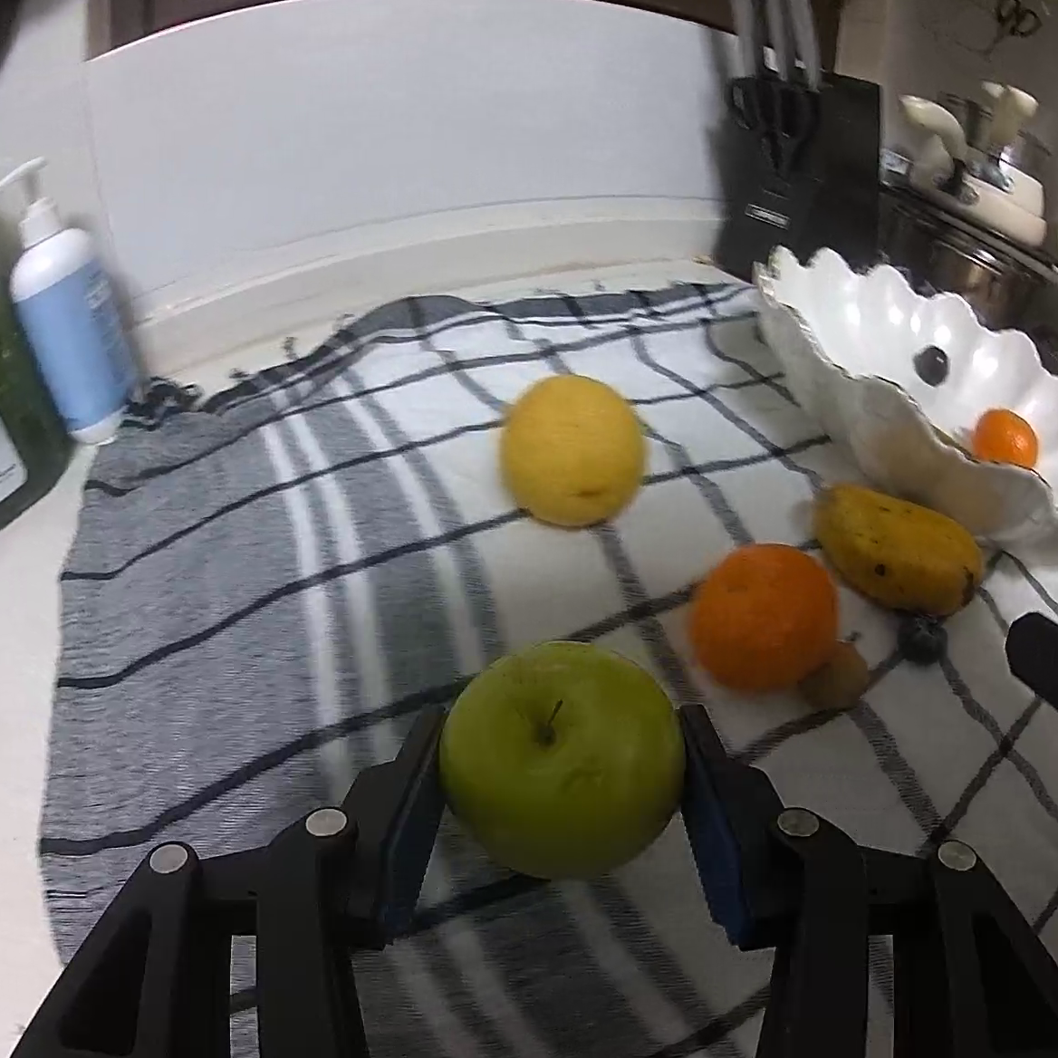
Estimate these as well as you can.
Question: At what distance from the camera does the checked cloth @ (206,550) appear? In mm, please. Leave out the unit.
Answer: 199

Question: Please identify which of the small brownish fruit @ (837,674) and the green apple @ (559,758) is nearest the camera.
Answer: green apple

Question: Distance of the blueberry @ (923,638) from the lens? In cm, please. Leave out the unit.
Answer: 17.4

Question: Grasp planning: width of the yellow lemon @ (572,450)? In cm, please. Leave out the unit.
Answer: 5.4

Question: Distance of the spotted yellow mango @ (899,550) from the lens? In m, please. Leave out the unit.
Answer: 0.178

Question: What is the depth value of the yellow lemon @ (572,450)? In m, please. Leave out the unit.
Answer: 0.183

